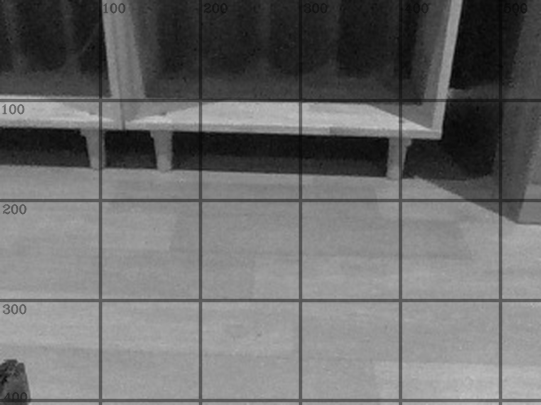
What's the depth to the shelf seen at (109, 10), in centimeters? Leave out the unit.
114.2
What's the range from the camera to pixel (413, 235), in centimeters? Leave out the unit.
114.4
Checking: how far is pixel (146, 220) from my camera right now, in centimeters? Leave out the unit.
115.7
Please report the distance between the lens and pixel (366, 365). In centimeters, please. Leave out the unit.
86.3
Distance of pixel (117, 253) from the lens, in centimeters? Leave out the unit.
106.0
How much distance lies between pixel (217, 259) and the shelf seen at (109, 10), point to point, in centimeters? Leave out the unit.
46.2
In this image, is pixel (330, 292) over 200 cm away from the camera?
No.
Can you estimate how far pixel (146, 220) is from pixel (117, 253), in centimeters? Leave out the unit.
11.4
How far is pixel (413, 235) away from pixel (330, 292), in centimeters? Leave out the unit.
22.8
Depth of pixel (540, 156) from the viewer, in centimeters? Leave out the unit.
109.6
